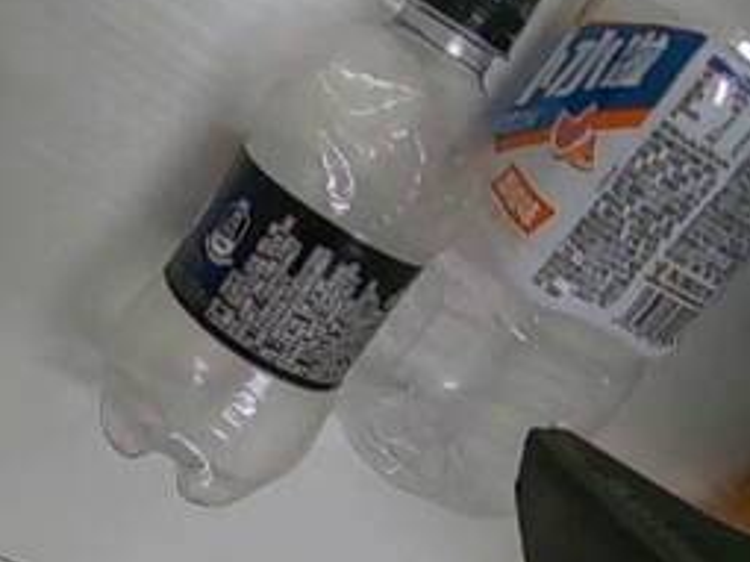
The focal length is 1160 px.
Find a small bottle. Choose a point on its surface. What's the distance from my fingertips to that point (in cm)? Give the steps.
Where the fingertips would meet: at (191, 450), depth ~ 14.9 cm
Small bottle: at (357, 175), depth ~ 26.9 cm
Forward = object depth - fingertip depth = 26.9 - 14.9 = 12.0 cm
Right of the fingertips ~ 3.4 cm
Down from the fingertips ~ -5.0 cm
Straight-line distance = sqrt(forward**2 + right**2 + down**2) = sqrt(12.0**2 + 3.4**2 + (-5.0)**2) = 13.4 cm
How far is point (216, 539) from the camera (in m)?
0.40
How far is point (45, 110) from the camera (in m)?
0.31
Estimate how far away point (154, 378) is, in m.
0.29
